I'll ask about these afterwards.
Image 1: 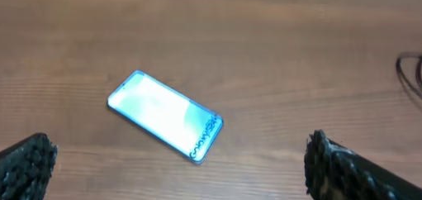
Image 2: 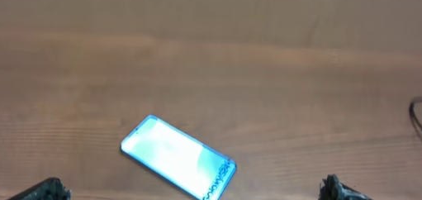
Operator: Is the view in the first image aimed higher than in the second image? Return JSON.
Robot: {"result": "no"}
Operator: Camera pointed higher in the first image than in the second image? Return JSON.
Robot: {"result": "no"}
